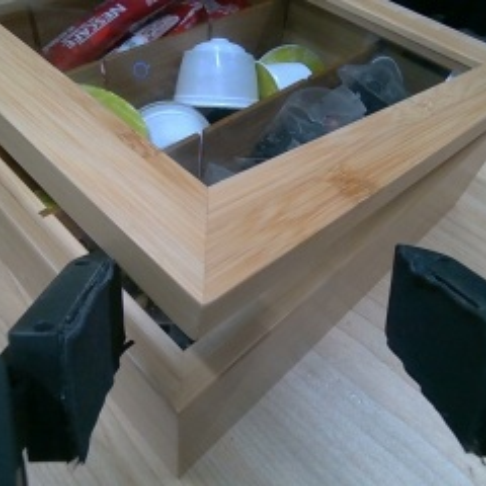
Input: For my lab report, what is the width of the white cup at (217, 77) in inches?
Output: 1.5 in
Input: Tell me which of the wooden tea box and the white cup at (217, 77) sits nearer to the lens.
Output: the wooden tea box
